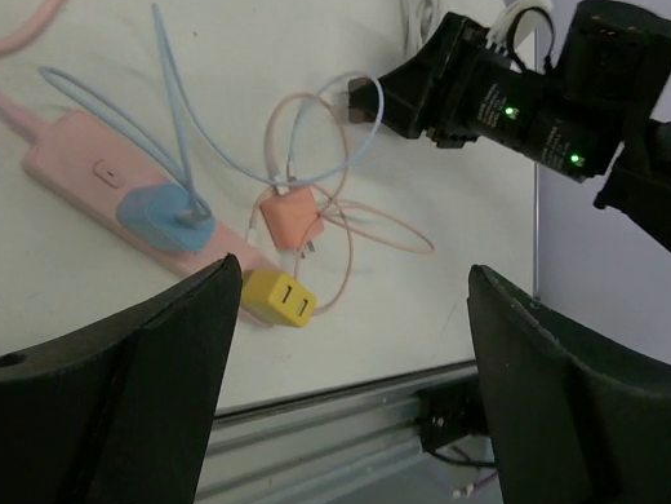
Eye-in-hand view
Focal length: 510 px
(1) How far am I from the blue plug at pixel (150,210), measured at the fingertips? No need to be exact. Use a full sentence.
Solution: The Euclidean distance from the gripper fingertips to the blue plug at pixel (150,210) is 7 inches.
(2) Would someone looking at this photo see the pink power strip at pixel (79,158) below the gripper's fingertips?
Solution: No.
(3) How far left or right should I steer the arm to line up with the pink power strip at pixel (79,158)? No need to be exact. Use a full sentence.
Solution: The lateral move that lines the hand up with the pink power strip at pixel (79,158) is 7 inches left.
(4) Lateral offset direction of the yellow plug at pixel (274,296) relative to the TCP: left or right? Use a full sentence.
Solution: The yellow plug at pixel (274,296) is positioned to the gripper's left.
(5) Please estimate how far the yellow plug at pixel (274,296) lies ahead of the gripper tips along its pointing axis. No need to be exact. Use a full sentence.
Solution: The fingertips would come level with the yellow plug at pixel (274,296) after a forward move of 4 inches.
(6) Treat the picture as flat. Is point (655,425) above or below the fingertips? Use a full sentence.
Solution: Point (655,425) appears below the fingertips in the picture.
